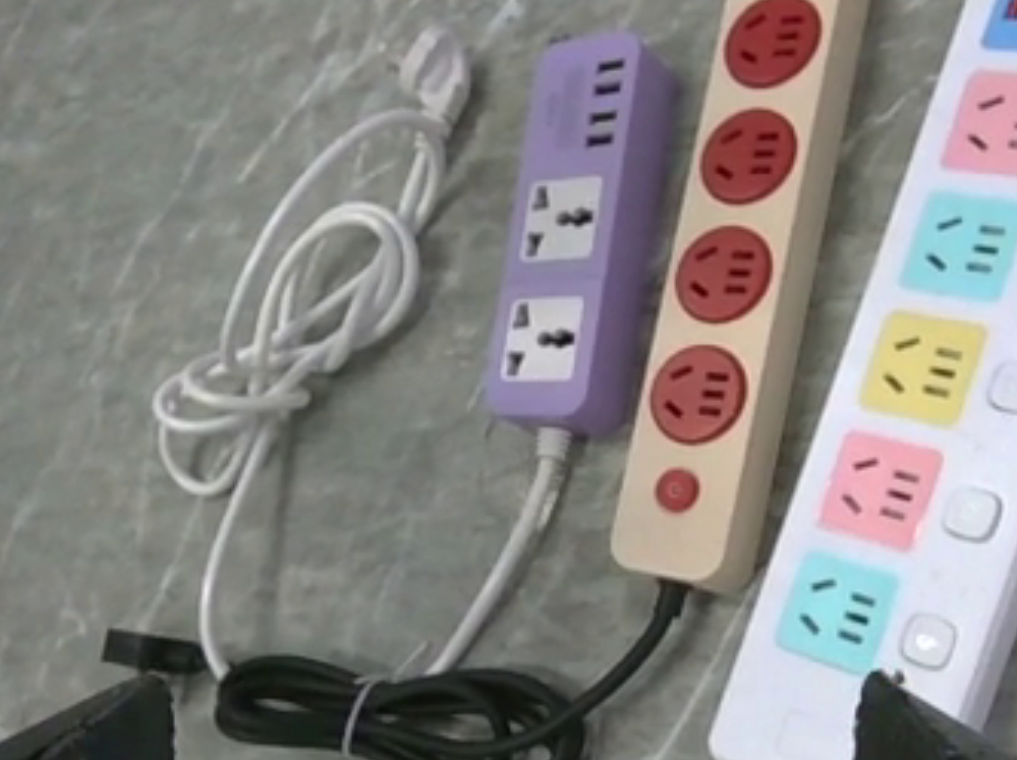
Camera-to-purple USB socket block range?

0.465 meters.

How wide is the purple USB socket block, for grasping purposes?

0.061 meters.

Estimate the actual length of the purple USB socket block.

0.161 meters.

